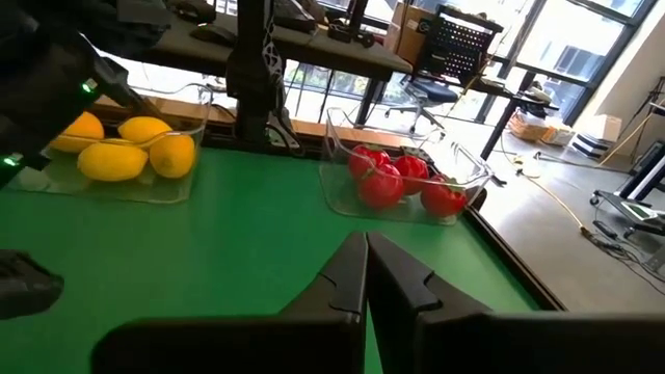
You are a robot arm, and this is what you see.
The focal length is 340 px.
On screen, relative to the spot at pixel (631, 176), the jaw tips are lower.
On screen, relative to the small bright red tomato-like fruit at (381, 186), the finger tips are lower.
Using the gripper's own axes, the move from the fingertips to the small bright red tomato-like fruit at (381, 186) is 5.0 cm right, 11.9 cm down and 36.9 cm forward.
